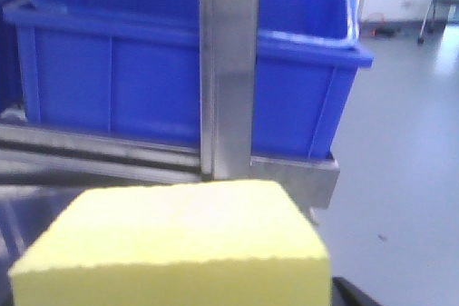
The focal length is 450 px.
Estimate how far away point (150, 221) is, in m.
0.09
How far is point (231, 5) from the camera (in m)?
0.47
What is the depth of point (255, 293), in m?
0.08
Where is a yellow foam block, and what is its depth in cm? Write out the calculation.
Location: (173, 302)
Opposite edges: (14, 300), (329, 300)
Size in the image = 329 - 14 = 315 px
Actual size ≈ 5.4 cm
Distance from the camera = focal length * actual size / size in the image = 450 * 5.4 / 315 = 7.7 cm
